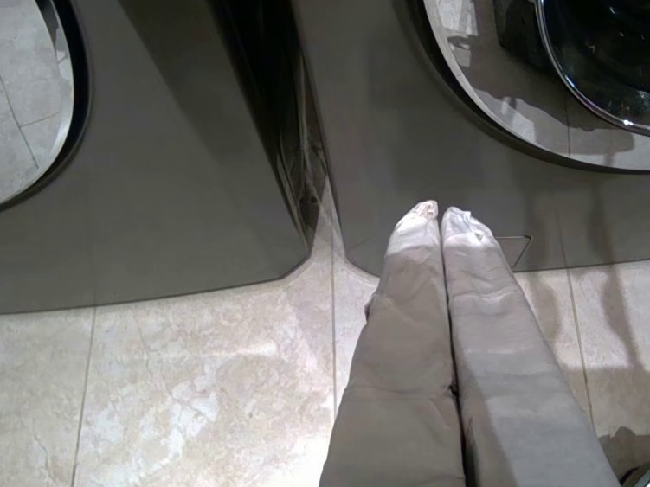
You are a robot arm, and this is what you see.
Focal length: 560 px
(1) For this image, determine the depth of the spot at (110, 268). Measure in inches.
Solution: 28.1 inches
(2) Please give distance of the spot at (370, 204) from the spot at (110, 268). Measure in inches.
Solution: 13.0 inches
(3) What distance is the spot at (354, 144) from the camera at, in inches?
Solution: 19.7 inches
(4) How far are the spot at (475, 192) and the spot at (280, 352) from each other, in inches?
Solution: 14.9 inches
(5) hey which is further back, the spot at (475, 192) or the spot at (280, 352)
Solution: The spot at (280, 352)
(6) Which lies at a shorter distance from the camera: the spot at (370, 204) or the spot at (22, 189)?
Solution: The spot at (22, 189)
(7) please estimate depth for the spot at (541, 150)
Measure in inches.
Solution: 18.6 inches
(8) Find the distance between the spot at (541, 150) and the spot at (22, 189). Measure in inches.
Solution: 17.7 inches
